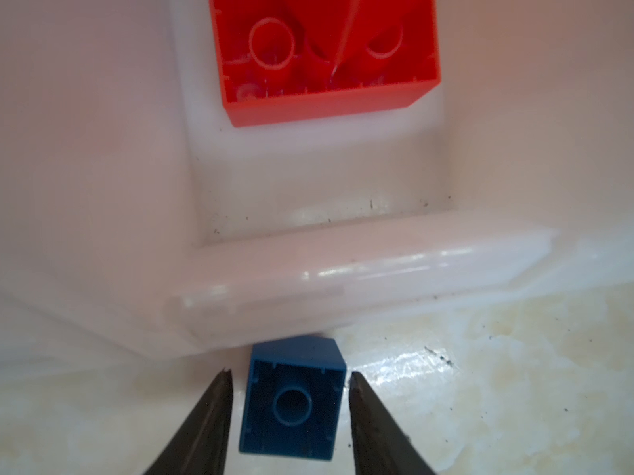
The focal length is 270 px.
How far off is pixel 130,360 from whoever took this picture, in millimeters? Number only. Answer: 97
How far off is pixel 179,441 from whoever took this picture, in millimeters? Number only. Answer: 61
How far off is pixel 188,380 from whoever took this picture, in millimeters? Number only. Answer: 101
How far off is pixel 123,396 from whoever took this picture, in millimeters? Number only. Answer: 98
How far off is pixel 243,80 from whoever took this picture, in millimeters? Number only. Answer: 77
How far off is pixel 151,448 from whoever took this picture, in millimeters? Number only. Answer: 101
